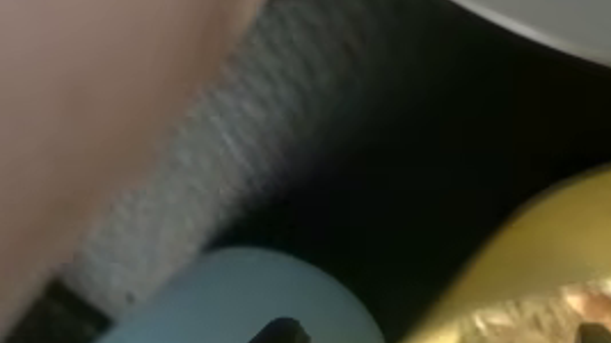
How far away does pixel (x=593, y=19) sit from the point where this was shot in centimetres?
10

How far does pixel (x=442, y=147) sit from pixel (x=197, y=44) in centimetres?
6

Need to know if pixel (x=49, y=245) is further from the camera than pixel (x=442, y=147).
No

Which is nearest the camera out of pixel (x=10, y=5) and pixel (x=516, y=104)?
pixel (x=10, y=5)

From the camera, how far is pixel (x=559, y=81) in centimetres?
12

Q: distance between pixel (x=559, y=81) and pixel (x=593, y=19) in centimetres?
2

